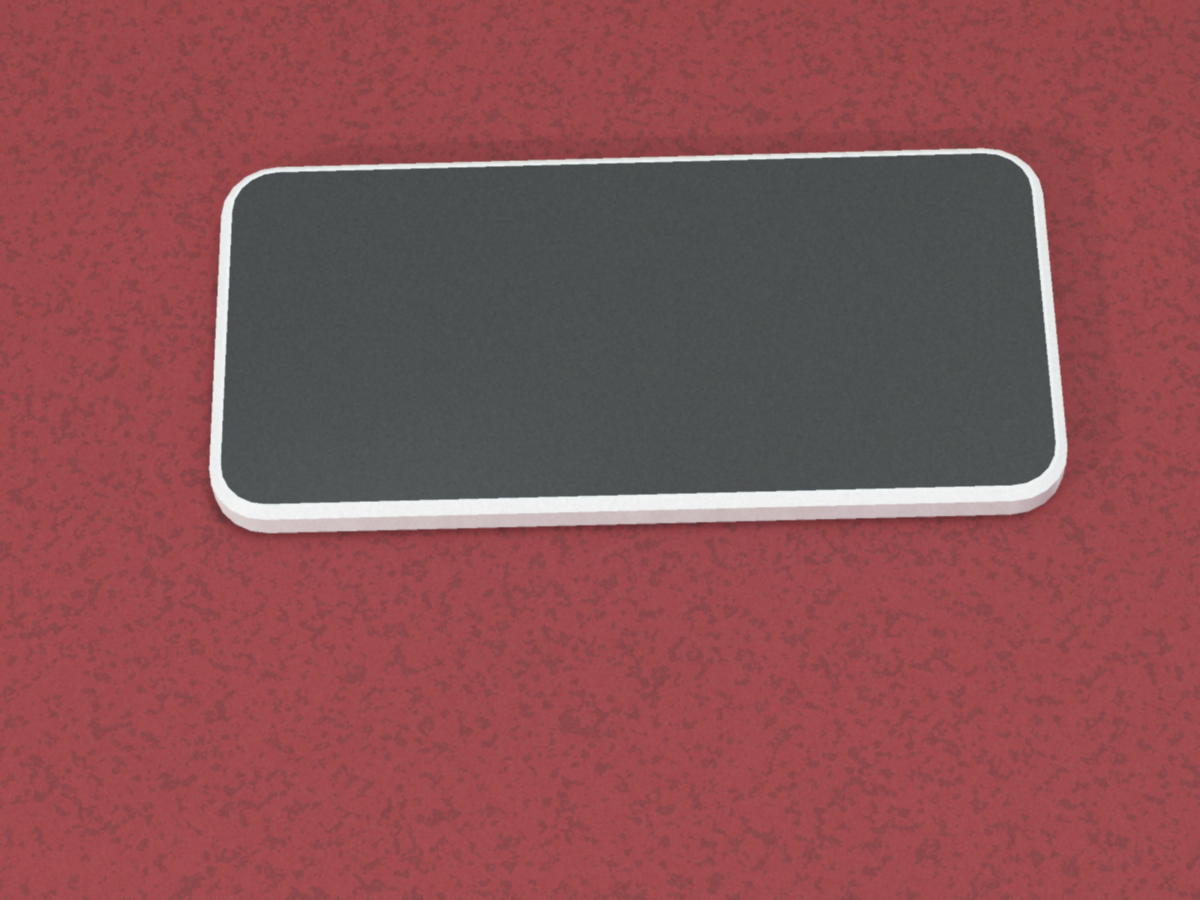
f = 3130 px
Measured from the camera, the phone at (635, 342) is 52.7 centimetres away.
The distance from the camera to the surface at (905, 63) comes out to 56.2 centimetres.
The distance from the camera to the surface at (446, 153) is 55.6 centimetres.
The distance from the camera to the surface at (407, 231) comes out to 53.9 centimetres.
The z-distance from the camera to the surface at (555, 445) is 51.9 centimetres.
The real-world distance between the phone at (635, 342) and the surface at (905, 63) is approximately 7.9 centimetres.
